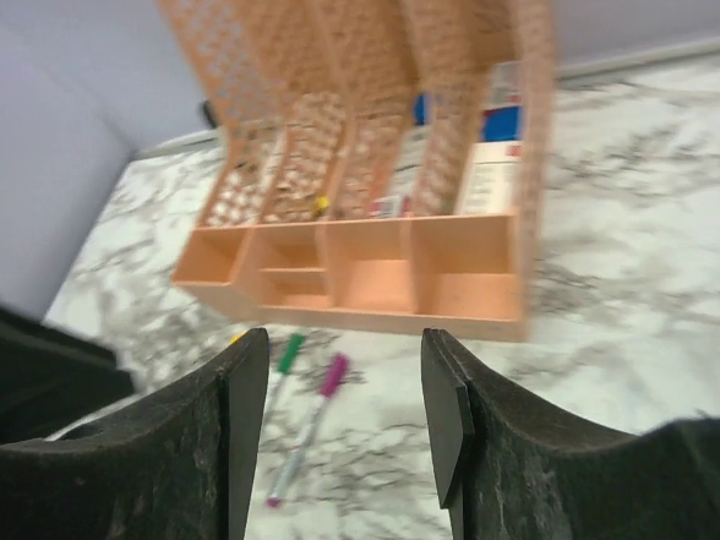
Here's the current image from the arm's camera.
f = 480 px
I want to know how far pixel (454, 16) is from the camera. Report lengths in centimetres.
Roughly 46.6 cm

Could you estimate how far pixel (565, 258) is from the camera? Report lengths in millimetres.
Roughly 398 mm

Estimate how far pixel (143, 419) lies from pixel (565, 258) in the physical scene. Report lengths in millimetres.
Roughly 382 mm

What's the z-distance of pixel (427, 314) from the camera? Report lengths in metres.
Roughly 0.409 m

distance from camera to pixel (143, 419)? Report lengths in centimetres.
Roughly 7.9 cm

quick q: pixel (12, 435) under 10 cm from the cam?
No

